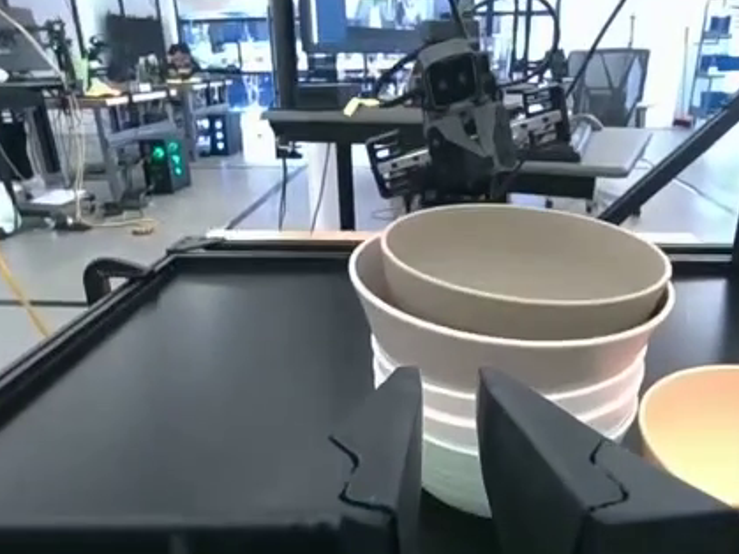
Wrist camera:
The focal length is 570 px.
> Which of these is closer to the viewer: the beige-grey bowl seen at (x=526, y=274) or the point at (x=69, y=129)?
The beige-grey bowl seen at (x=526, y=274)
> Is distance camera to the point at (x=194, y=154) smaller than 8.1 m? (yes/no)
Yes
> Depth estimate for the point at (x=37, y=36), please.
3.99 m
